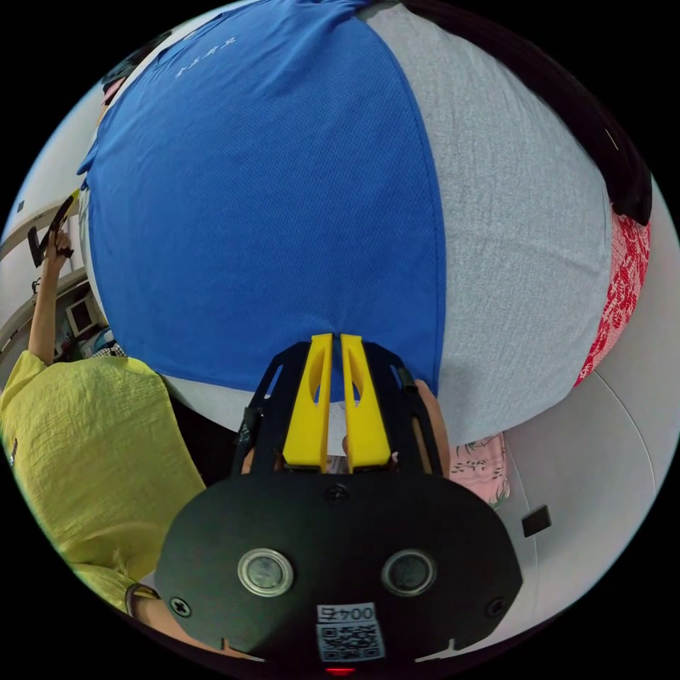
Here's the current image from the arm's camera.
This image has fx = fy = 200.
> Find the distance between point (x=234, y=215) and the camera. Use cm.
13.7 centimetres
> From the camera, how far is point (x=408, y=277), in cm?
14.1 centimetres
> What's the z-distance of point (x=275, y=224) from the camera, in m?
0.138 metres
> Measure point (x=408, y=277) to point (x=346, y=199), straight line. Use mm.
75 millimetres
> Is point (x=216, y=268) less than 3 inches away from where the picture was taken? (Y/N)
N
